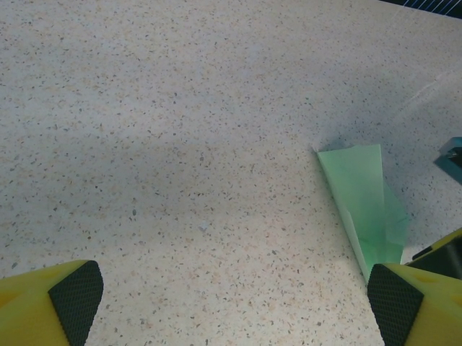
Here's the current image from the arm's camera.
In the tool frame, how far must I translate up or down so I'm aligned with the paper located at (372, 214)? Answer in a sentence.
The up/down move of the end effector in its own frame that lines it up with the paper located at (372, 214) is 115mm down.

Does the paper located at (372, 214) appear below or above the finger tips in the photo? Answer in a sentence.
In the photo, the paper located at (372, 214) is above the finger tips.

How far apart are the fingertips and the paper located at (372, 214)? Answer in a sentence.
From the fingertips, the distance to the paper located at (372, 214) comes to 279mm.

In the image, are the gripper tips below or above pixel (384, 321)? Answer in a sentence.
The gripper tips appear above pixel (384, 321) in the image.

